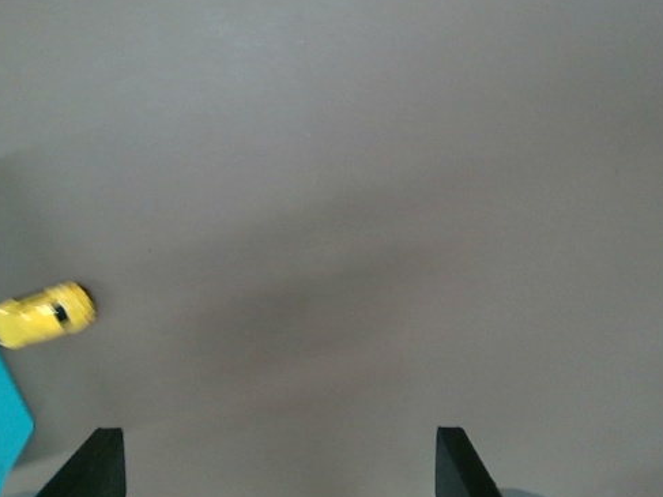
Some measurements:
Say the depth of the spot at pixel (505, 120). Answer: 55.6 cm
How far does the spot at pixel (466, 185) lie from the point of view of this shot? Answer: 57.0 cm
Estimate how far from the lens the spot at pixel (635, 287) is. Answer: 62.5 cm
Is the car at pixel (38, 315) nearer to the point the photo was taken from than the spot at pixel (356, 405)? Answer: yes
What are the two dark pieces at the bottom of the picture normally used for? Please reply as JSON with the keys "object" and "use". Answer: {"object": "gripper fingers", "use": "grasping and holding objects"}
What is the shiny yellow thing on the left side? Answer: A toy car
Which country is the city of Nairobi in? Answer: Nairobi is in Kenya.
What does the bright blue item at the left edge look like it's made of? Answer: Possibly foam or plastic
